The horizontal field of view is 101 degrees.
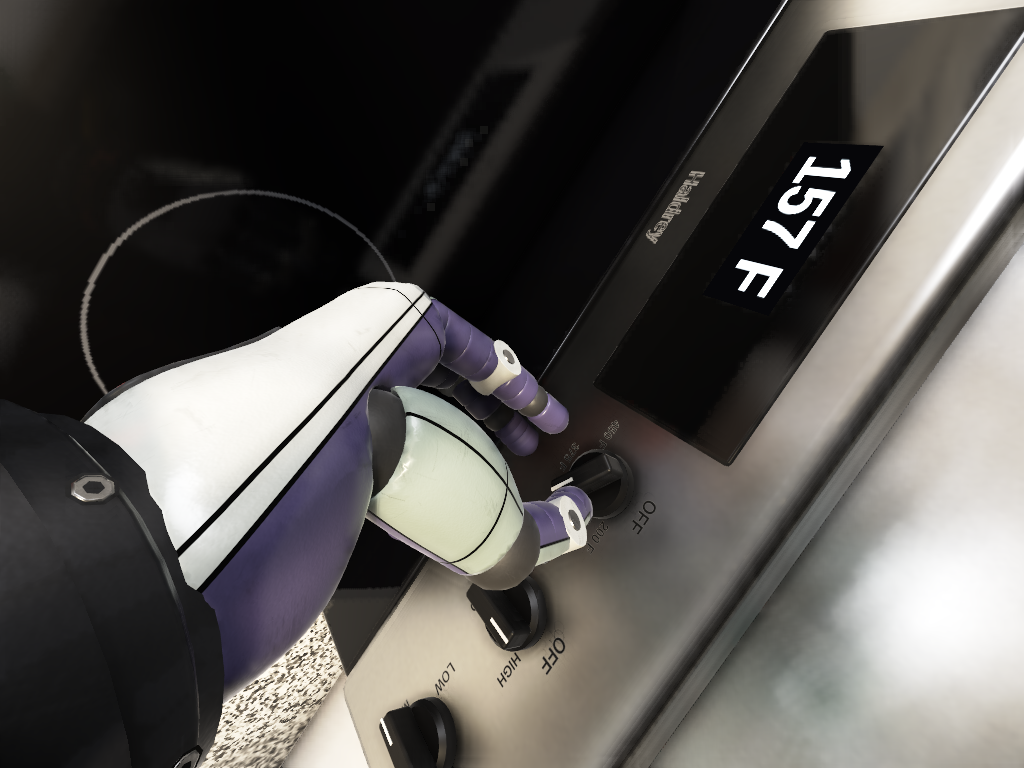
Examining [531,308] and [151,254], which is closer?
[151,254]

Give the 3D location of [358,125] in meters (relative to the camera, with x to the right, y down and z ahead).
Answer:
(-0.082, -0.138, 0.228)

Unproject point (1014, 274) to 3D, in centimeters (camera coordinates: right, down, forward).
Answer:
(27.1, -5.9, 23.0)

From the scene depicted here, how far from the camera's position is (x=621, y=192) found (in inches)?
11.56

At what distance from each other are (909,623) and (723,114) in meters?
0.290

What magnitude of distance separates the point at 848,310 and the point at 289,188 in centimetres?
27.1

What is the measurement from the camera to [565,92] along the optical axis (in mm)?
292

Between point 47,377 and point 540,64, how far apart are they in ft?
1.043

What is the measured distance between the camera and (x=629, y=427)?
221mm

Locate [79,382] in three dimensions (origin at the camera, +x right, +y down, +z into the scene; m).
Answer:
(-0.208, -0.001, 0.205)

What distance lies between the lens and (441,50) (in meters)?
0.236

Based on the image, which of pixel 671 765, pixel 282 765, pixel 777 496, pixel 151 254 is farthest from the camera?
pixel 282 765

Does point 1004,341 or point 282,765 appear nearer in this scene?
point 1004,341

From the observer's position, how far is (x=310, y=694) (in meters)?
0.416

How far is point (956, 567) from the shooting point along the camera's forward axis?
0.207m

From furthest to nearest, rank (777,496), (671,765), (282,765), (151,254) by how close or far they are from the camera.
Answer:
1. (282,765)
2. (671,765)
3. (151,254)
4. (777,496)

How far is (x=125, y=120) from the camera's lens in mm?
177

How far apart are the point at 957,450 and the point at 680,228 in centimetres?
18.4

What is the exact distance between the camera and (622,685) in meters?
0.183

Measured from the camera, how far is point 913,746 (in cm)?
19.6

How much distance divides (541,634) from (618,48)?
0.378 metres

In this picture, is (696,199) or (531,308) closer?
(696,199)

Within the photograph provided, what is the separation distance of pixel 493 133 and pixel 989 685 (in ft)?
1.248
